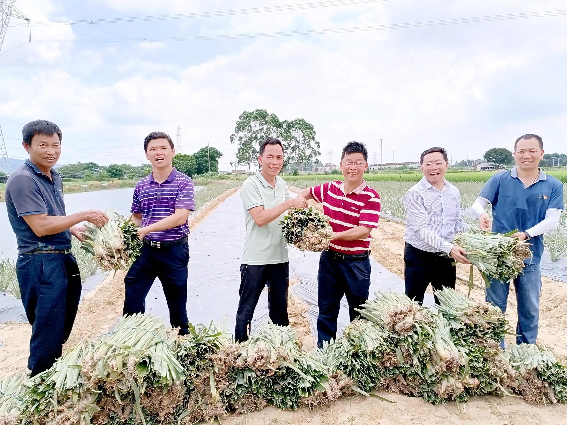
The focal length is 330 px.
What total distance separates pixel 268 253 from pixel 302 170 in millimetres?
63899

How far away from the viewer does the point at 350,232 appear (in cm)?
260

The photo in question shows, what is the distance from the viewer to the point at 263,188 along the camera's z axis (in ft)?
9.10

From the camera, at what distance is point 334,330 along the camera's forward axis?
2.92m

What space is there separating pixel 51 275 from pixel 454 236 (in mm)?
3194

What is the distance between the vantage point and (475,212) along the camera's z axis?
2.94 metres

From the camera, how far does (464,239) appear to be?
8.45 ft

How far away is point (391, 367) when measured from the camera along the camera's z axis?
2.15 m

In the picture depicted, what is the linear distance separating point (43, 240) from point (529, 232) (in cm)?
371

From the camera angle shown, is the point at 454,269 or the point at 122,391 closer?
the point at 122,391

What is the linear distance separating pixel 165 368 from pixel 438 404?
1.73m

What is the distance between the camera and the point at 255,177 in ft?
9.23

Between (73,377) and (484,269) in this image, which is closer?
(73,377)

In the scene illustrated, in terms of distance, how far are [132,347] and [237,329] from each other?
1.12m

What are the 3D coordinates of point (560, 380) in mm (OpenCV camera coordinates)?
(1843, 1117, 2181)

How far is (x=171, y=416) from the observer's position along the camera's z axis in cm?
190

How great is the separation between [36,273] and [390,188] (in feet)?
60.0

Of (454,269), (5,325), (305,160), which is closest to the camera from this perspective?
(454,269)

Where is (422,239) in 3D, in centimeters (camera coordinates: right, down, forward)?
(119, 23, 280)

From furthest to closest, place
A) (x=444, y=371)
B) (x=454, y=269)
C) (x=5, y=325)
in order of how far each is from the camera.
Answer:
(x=5, y=325) > (x=454, y=269) > (x=444, y=371)

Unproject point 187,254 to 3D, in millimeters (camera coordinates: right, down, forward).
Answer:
(-844, 369, 2891)

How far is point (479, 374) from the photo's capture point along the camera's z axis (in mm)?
2123
